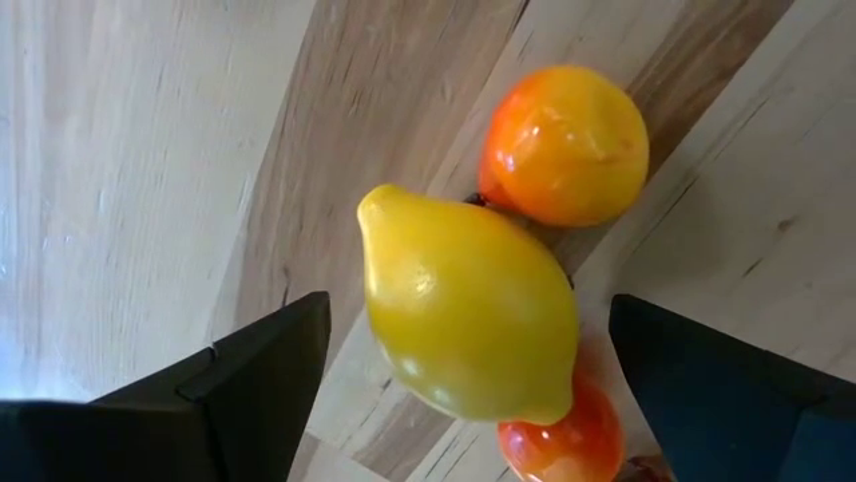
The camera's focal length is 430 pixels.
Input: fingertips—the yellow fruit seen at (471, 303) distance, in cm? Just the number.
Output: 2.8
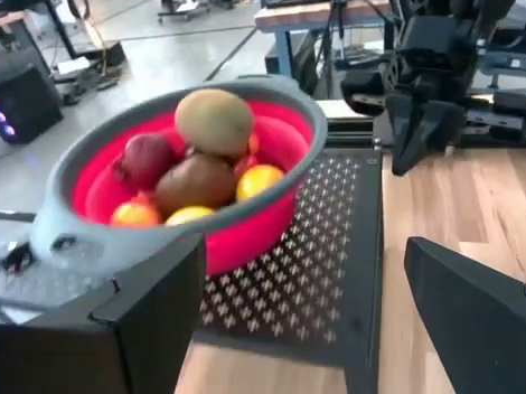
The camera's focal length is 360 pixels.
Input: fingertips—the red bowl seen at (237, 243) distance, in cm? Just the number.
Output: 12.9
